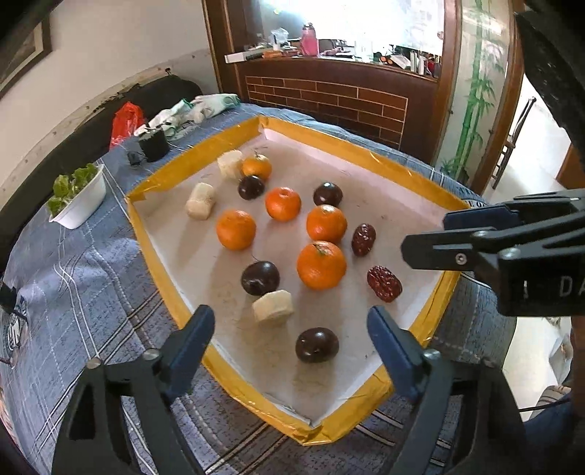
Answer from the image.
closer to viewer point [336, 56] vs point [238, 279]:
Point [238, 279].
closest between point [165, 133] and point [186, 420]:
Point [186, 420].
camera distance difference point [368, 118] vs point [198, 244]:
22.2 inches.
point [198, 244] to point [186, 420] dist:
6.5 inches.
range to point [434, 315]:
4.6 inches.
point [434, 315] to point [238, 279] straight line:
6.1 inches.
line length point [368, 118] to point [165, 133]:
29.9 inches.
